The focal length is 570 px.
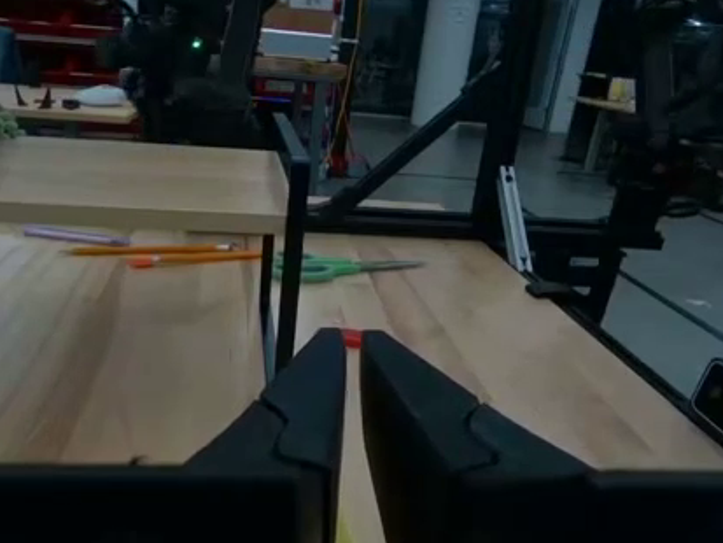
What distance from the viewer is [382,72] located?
4717mm

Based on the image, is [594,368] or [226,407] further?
[594,368]

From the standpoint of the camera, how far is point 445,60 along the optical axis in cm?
475.1

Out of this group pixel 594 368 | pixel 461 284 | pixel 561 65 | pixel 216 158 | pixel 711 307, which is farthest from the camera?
pixel 561 65

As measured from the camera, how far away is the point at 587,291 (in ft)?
2.899

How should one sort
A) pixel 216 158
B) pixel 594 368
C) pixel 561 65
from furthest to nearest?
pixel 561 65
pixel 594 368
pixel 216 158

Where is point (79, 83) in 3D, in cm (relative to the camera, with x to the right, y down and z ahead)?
(-176.4, -117.8, 336.2)

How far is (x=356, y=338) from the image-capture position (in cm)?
49.9

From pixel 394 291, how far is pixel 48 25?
3.741m

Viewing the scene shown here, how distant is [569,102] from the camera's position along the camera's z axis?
505.4cm

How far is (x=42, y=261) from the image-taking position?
1.856ft

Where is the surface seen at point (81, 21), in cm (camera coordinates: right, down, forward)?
(-177.9, -158.6, 340.3)

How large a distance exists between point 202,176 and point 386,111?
15.375ft

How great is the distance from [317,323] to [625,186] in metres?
0.556

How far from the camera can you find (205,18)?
21.09 inches

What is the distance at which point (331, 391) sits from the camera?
7.8 cm

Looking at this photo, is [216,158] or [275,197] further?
[216,158]

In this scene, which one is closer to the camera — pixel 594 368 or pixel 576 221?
pixel 594 368

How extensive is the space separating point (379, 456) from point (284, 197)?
0.908ft

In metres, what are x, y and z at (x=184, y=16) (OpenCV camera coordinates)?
(-0.170, -0.245, 0.525)

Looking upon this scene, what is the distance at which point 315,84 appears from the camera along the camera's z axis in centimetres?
247.6

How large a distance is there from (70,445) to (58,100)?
2.169 meters

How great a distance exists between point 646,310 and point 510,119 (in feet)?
8.222
